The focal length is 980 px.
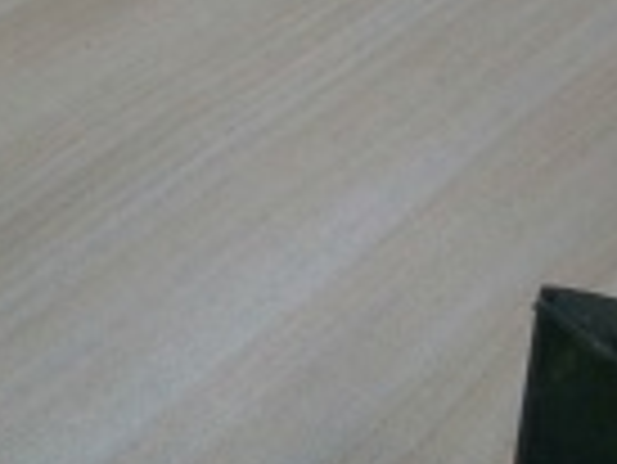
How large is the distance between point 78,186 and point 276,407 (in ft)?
0.164

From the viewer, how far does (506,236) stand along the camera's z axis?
6.76 inches

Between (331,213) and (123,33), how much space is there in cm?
5.3

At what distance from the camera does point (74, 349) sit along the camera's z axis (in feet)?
0.477

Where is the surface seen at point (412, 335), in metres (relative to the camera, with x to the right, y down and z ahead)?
(0.015, 0.016, 0.158)

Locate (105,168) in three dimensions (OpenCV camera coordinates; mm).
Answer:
(-35, -11, 165)

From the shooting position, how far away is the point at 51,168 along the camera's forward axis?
163mm

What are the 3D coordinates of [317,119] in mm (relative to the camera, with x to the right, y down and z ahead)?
(1, -20, 179)

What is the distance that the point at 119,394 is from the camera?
14.3 centimetres

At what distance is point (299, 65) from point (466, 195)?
39mm

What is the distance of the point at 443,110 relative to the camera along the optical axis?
0.607 feet

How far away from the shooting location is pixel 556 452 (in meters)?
0.099

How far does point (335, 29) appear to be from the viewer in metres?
0.192

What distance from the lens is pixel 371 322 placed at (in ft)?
0.518

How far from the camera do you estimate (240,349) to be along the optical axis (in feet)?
0.495

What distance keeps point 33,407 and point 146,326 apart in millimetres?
22
